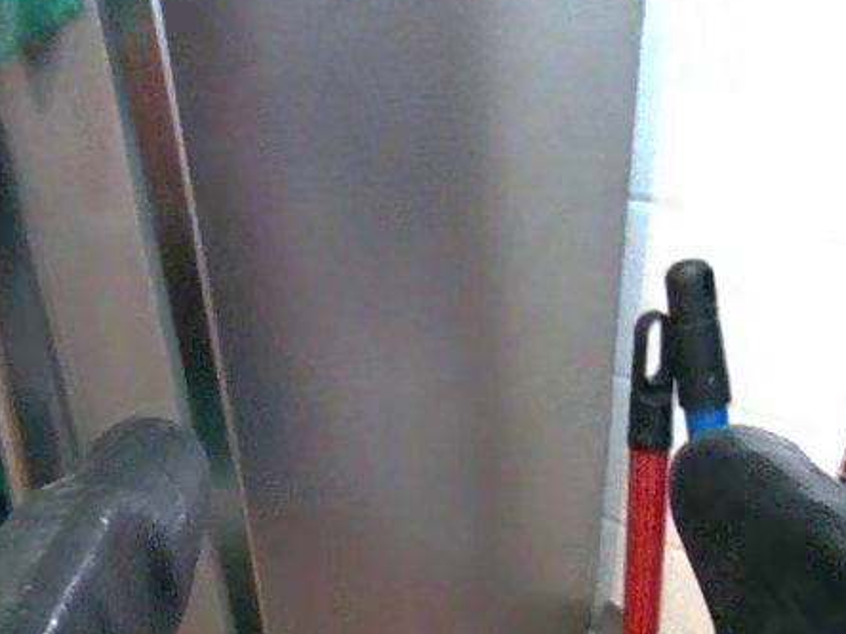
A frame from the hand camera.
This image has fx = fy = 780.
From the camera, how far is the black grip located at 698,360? Maybe 37.8 centimetres.
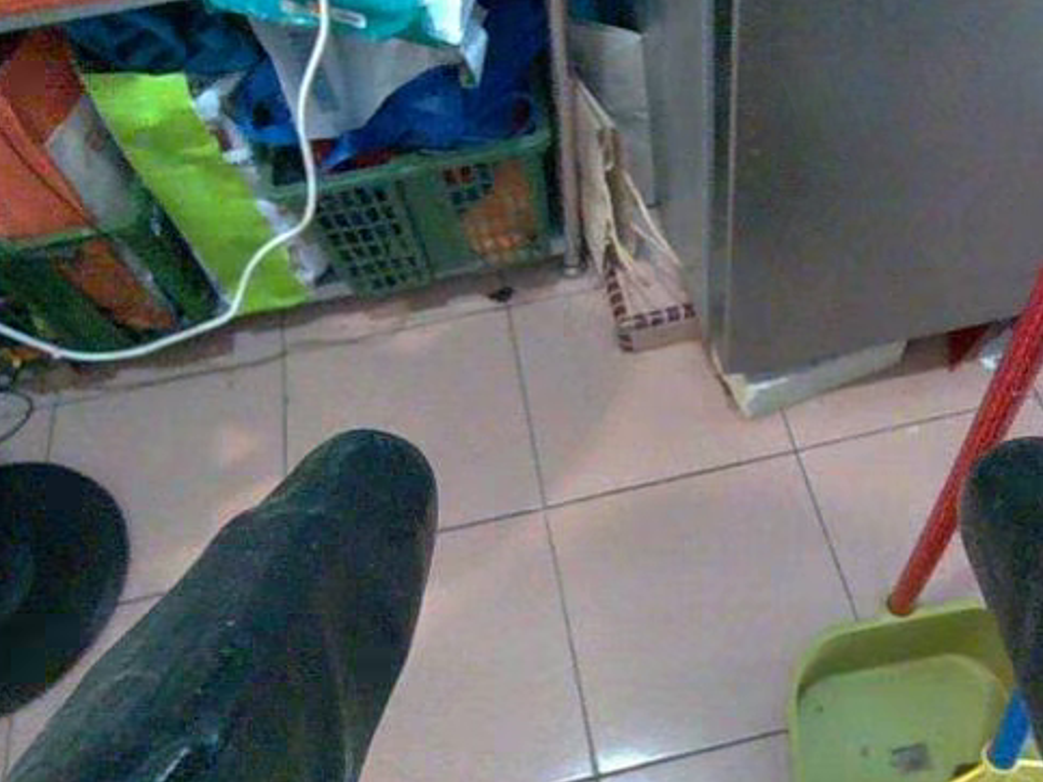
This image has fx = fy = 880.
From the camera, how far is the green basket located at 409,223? Maybe 95.9 centimetres.
